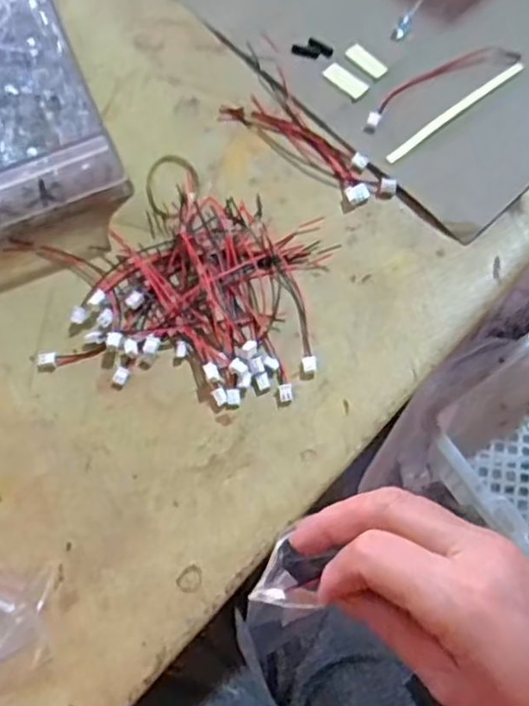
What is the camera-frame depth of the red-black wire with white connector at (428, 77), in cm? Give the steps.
Opposite edges: (364, 129), (519, 53)
Actual span across the view ≈ 9.9 cm
Apparent span = √((519 − 364)² + (129 − 53)²) = 173 px
Focal length ≈ 690 px
Depth = focal length × actual span ÷ apparent span = 690 × 9.9 ÷ 173 = 39.5 cm
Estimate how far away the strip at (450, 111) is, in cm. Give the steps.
Opposite edges: (387, 161), (521, 62)
Actual span across the view ≈ 9.4 cm
Apparent span = √((521 − 387)² + (161 − 62)²) = 167 px
Depth = focal length × actual span ÷ apparent span = 690 × 9.4 ÷ 167 = 38.8 cm
